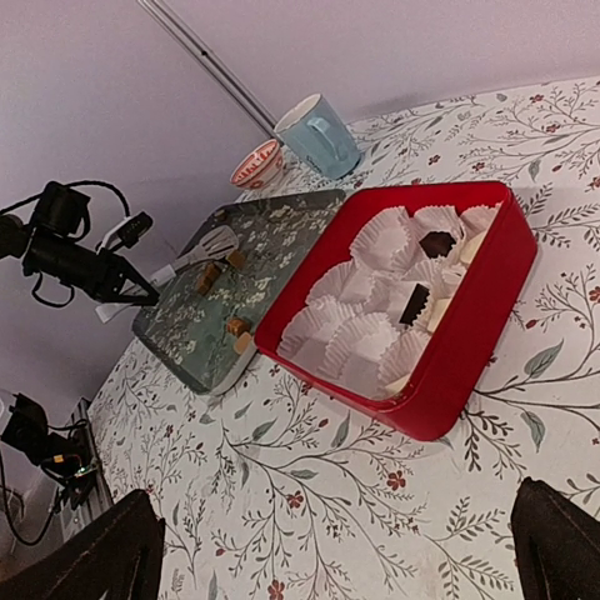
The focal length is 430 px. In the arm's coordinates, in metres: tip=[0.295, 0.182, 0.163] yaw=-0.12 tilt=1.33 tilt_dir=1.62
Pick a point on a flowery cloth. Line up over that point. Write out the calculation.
Flowery cloth: pixel (289, 496)
Where the gripper would land: (513, 573)
Offset right in the image ≈ -0.158 m
Offset up in the image ≈ 0.091 m
Image right, in the arm's axes = (cos(yaw), sin(yaw)) = (cos(-0.12), sin(-0.12)) = (0.993, -0.120)
Image up, in the arm's axes = (-sin(yaw), cos(yaw)) = (0.120, 0.993)
Move = offset right · image right + offset up · image up = -0.158 · (0.993, -0.120) + 0.091 · (0.120, 0.993) = (-0.146, 0.109) m
Goal = tip + move = (0.295, 0.182) + (-0.146, 0.109) = (0.149, 0.291) m
Length of the move = √((-0.146)² + 0.109²) = 0.182 m
Lined up before the move (within 0.02 m)? 0.182 ≥ 0.02, so no
